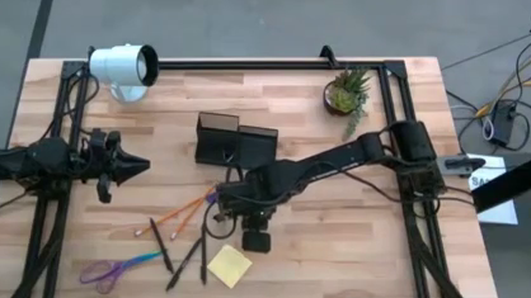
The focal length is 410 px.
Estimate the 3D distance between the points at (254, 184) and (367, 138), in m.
0.23
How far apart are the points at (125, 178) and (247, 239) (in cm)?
29.3
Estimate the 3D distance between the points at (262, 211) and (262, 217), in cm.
3.6
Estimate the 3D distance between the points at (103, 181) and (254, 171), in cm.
29.9
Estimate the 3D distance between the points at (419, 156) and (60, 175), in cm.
69.3
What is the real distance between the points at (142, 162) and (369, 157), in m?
0.47
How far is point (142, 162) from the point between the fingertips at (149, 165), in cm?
1.5
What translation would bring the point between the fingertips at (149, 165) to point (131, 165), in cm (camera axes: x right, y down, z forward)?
-3.4, -0.2, -2.2
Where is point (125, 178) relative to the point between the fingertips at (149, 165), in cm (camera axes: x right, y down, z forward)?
-4.9, 2.6, -1.7
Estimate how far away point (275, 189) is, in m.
0.75
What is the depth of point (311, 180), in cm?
74.7
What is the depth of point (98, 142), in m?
0.82
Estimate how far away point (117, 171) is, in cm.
84.2
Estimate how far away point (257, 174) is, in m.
0.81
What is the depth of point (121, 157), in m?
0.88
